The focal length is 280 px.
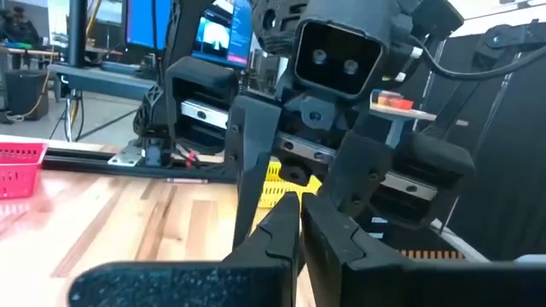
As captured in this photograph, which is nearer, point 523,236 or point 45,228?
point 45,228

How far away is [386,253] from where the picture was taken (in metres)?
0.062

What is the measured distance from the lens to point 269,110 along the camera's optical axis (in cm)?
15.0

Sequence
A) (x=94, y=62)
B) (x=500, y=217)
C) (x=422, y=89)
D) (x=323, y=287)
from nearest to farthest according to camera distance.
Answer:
(x=323, y=287), (x=94, y=62), (x=500, y=217), (x=422, y=89)

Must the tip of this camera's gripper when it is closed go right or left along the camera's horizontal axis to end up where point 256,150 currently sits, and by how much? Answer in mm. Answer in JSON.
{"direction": "left", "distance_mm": 20}

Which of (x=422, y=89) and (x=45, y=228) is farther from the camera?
(x=422, y=89)

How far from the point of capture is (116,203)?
43.5 centimetres

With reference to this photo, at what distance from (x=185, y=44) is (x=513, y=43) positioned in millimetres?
613

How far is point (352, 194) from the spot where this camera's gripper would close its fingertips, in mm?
55

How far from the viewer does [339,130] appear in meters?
0.167

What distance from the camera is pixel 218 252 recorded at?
0.364m

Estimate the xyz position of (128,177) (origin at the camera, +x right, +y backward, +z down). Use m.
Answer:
(-0.285, -0.532, 0.042)

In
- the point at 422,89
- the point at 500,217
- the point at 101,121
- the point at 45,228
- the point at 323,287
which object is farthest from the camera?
the point at 101,121

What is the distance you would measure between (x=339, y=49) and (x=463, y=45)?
312.3 centimetres

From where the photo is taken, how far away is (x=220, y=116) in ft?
0.573

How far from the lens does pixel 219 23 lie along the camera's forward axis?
1.141 metres

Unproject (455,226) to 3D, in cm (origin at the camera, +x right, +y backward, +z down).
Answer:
(157.7, -240.2, 61.7)

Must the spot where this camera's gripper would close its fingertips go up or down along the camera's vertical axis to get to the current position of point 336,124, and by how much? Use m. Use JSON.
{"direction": "up", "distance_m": 0.038}

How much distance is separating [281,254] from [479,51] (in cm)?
71.9

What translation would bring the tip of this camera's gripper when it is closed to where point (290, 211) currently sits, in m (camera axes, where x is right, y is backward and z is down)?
(-0.005, 0.024, -0.002)

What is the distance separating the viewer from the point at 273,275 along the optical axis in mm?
35

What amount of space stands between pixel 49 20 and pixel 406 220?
5.602m

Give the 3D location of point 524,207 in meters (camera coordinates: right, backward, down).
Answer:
(1.773, -1.947, 0.367)

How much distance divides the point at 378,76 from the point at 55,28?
5587 mm

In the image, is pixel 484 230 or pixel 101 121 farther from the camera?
pixel 101 121

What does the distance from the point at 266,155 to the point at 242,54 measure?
1.231 meters

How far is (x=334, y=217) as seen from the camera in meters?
0.082
